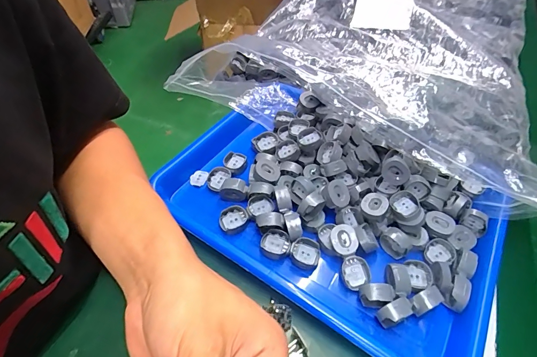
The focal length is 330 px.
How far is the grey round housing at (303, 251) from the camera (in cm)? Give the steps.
Edges: (304, 237), (304, 269)
Real span ≈ 3.1 cm
Span in the image = 269 - 237 = 32 px
Distance from the camera = focal length * real span / span in the image = 330 * 3.1 / 32 = 32.0 cm
